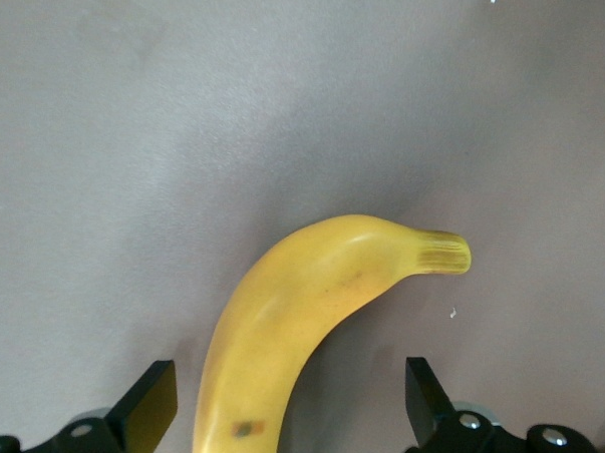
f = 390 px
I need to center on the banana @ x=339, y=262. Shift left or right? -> right
